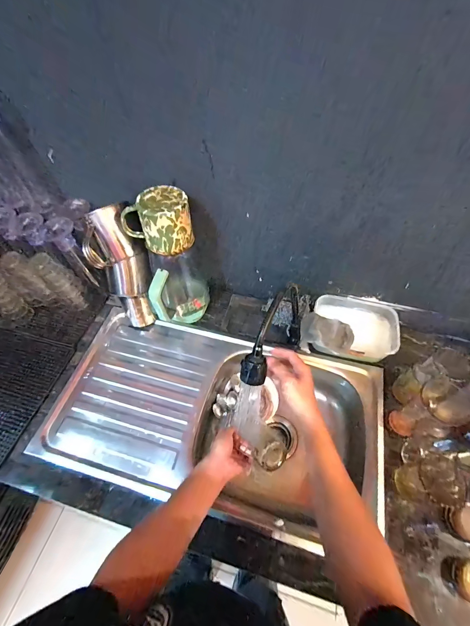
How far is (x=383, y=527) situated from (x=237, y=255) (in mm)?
658

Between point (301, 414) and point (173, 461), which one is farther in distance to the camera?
point (173, 461)

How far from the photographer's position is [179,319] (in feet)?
2.50

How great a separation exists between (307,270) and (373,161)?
0.28 m

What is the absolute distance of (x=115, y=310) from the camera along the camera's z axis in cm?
82.4

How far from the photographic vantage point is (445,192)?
46.8cm

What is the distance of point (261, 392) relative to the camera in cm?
75.8

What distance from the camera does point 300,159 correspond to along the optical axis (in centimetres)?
51.6

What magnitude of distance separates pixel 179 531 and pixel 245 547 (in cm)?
19.6

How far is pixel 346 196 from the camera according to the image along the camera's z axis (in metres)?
0.53

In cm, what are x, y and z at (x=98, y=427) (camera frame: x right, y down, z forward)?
(-31.3, 26.2, 64.8)

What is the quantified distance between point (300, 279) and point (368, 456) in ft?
1.40

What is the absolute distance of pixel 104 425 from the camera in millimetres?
650

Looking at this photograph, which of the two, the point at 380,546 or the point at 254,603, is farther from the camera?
the point at 254,603

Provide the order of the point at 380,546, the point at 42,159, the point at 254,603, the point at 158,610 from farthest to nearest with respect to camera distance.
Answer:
the point at 42,159 > the point at 254,603 > the point at 380,546 > the point at 158,610

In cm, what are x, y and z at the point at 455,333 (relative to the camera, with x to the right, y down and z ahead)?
(57.9, 5.3, 74.4)

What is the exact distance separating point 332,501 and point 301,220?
0.51 metres

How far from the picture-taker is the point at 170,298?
0.74 meters

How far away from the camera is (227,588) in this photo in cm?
50.6

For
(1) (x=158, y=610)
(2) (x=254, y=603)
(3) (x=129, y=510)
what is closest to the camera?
(1) (x=158, y=610)

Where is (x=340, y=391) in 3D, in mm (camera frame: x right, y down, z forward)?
(277, 206, 741)

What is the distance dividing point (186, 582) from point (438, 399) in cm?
58.4
